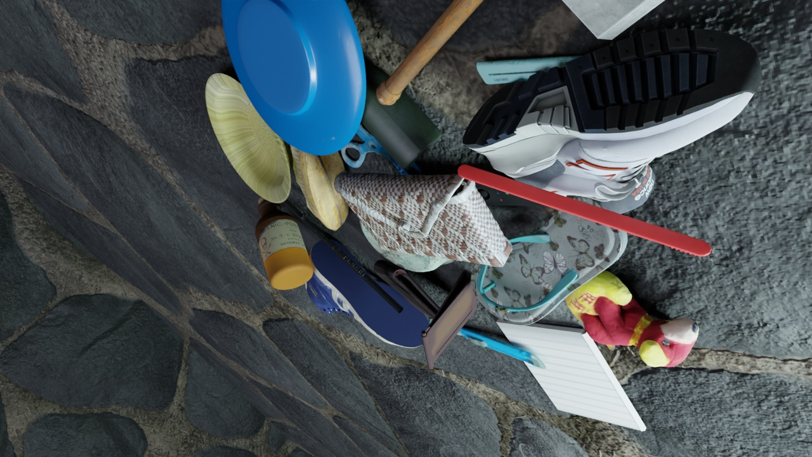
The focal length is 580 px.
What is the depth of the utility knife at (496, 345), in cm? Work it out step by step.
Edge pixels: (457, 332), (544, 364)
Real size across the view ≈ 14.1 cm
Apparent size = √((544 − 457)² + (364 − 332)²) = 93 px
Depth = focal length × real size ÷ apparent size = 580 × 14.1 ÷ 93 = 87.9 cm
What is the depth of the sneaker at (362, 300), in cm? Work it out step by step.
Edge pixels: (309, 252), (425, 329)
Real size across the view ≈ 23.0 cm
Apparent size = √((425 − 309)² + (329 − 252)²) = 139 px
Depth = focal length × real size ÷ apparent size = 580 × 23.0 ÷ 139 = 96.0 cm
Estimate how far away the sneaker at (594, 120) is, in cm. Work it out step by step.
Edge pixels: (473, 151), (750, 45)
Real size across the view ≈ 22.8 cm
Apparent size = √((750 − 473)² + (151 − 45)²) = 297 px
Depth = focal length × real size ÷ apparent size = 580 × 22.8 ÷ 297 = 44.5 cm
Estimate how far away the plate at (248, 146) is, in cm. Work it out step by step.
Edge pixels: (205, 85), (289, 196)
Real size across the view ≈ 18.7 cm
Apparent size = √((289 − 205)² + (196 − 85)²) = 139 px
Depth = focal length × real size ÷ apparent size = 580 × 18.7 ÷ 139 = 78.0 cm
